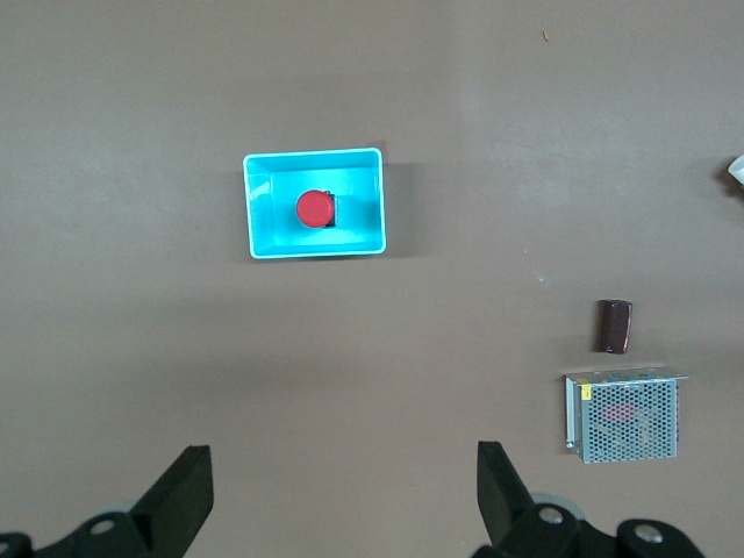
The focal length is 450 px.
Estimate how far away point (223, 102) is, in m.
0.527
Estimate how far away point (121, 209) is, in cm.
54.7
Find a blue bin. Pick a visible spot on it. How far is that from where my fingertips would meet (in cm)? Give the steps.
Where the fingertips would meet: at (347, 454), depth ≈ 16.4 cm
Blue bin: at (344, 173), depth ≈ 53.3 cm
Forward = object depth − fingertip depth = 53.3 − 16.4 = 36.9 cm
Right of the fingertips ≈ -2.6 cm
Down from the fingertips ≈ -19.3 cm
Distance = √(forward² + right² + down²) = √(36.9² + (-2.6)² + (-19.3)²) = 41.7 cm
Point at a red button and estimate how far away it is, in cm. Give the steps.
Location: (314, 204)
Edge pixels: (315, 190), (315, 227)
Span in the image = 227 − 190 = 37 px
True span ≈ 3.8 cm
Depth = focal length × true span / span in the image = 450 × 3.8 / 37 = 46.2 cm
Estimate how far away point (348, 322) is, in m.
0.556
